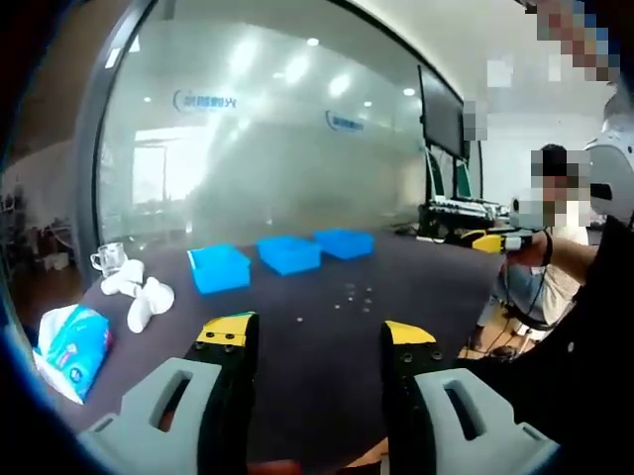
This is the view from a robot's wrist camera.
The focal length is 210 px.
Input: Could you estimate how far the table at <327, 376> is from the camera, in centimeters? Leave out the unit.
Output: 18.6
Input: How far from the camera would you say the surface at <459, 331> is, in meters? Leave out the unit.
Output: 0.233
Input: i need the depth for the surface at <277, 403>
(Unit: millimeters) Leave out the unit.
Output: 146
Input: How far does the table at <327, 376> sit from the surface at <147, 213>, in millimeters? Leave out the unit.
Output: 690
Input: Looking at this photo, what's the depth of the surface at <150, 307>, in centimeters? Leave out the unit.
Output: 23.7
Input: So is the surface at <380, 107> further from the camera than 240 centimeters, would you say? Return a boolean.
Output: False
